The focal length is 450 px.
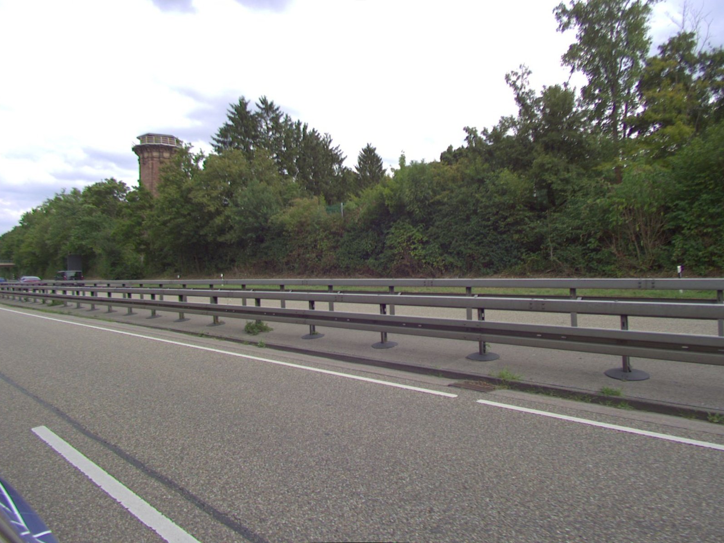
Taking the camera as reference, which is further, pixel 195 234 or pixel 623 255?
pixel 195 234

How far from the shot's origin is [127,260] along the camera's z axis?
220 feet

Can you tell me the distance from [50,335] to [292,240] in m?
26.3

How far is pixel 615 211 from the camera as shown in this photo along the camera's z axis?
67.6 feet

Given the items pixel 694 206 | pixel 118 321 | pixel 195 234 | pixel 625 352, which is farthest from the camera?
pixel 195 234

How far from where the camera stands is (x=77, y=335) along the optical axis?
38.0 feet

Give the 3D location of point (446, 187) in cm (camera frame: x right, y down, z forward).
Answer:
(536, -516, 2854)

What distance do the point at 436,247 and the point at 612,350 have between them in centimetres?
2172

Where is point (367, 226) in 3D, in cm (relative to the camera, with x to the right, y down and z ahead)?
(38, -308, 3200)

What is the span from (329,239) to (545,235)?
16.6 meters

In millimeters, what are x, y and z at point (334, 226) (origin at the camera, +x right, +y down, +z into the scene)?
(-2130, -3334, 34898)

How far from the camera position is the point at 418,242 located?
94.0ft

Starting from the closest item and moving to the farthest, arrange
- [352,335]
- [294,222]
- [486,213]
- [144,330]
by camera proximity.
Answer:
[352,335] → [144,330] → [486,213] → [294,222]

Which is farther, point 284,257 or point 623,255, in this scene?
point 284,257

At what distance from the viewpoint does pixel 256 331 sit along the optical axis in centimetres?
1051

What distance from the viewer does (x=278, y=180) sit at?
45855 mm

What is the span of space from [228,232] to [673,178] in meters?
37.3

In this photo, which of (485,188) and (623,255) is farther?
(485,188)

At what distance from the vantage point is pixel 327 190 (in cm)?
5933

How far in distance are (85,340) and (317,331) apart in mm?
5537

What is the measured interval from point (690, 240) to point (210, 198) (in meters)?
37.4

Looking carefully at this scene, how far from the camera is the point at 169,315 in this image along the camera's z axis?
15156 mm

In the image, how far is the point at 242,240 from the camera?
4426cm
